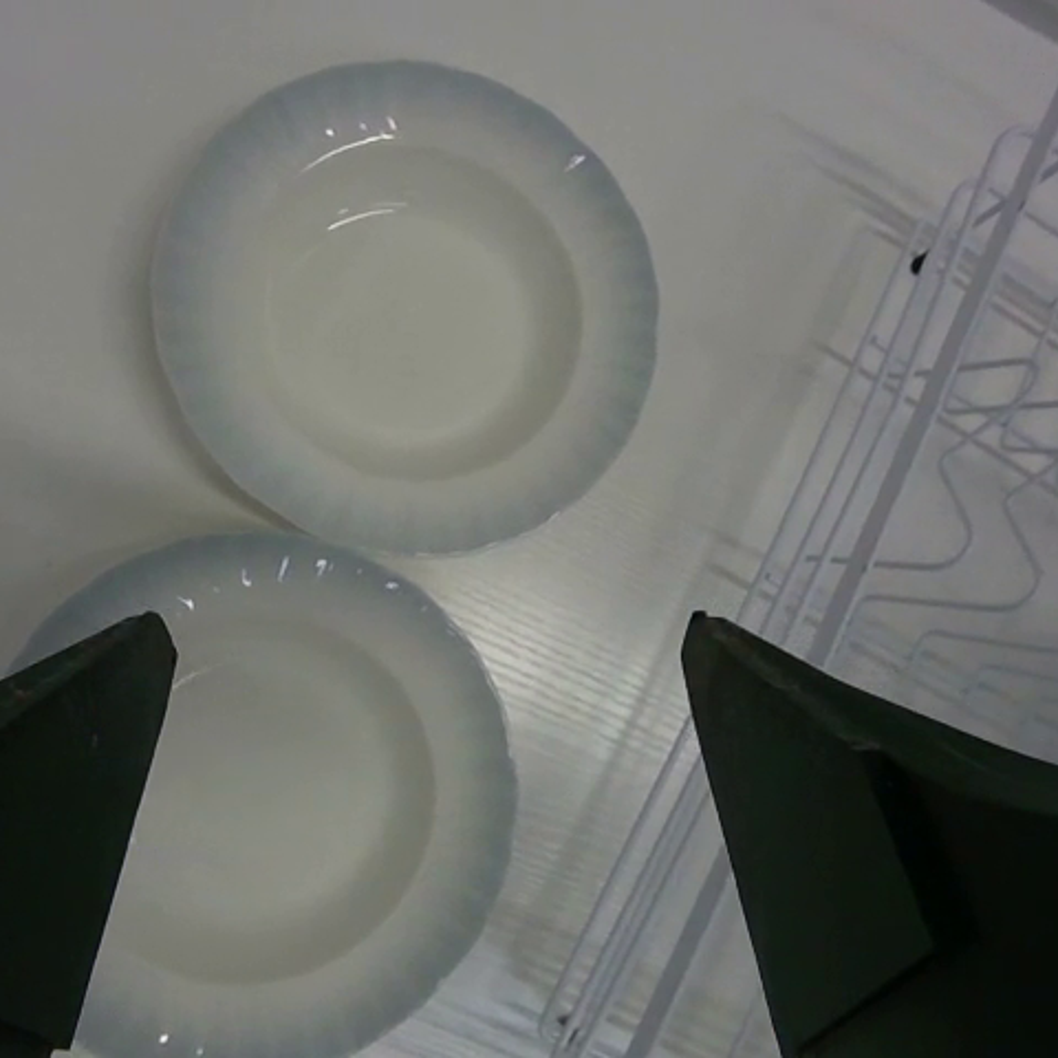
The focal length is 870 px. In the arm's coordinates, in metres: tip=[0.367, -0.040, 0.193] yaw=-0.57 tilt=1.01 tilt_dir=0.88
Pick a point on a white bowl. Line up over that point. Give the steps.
White bowl: pixel (402, 281)
Going straight down, the gripper lands at: (352, 638)
Gap right in the image ~ 0.019 m
Gap up in the image ~ 0.138 m
Image right, in the arm's axes = (cos(yaw), sin(yaw)) = (cos(-0.57), sin(-0.57)) = (0.842, -0.540)
Image up, in the arm's axes = (-sin(yaw), cos(yaw)) = (0.540, 0.842)
Move = gap right * image right + gap up * image up = 0.019 * (0.842, -0.540) + 0.138 * (0.540, 0.842) = (0.091, 0.106) m
Target = tip + move = (0.367, -0.040) + (0.091, 0.106) = (0.458, 0.066) m
Length of the move = sqrt(0.091**2 + 0.106**2) = 0.140 m
Lined up before moving (within 0.02 m)? 0.140 >= 0.02, so no
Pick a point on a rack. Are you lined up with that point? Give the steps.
Rack: pixel (962, 563)
Going straight down, the gripper lands at: (352, 638)
Gap right in the image ~ 0.268 m
Gap up in the image ~ 0.032 m
Image right, in the arm's axes = (cos(yaw), sin(yaw)) = (cos(-0.57), sin(-0.57)) = (0.842, -0.540)
Image up, in the arm's axes = (-sin(yaw), cos(yaw)) = (0.540, 0.842)
Move = gap right * image right + gap up * image up = 0.268 * (0.842, -0.540) + 0.032 * (0.540, 0.842) = (0.243, -0.118) m
Target = tip + move = (0.367, -0.040) + (0.243, -0.118) = (0.610, -0.158) m
Length of the move = sqrt(0.243**2 + (-0.118)**2) = 0.270 m
Lined up (within 0.02 m)? 0.270 >= 0.02, so no
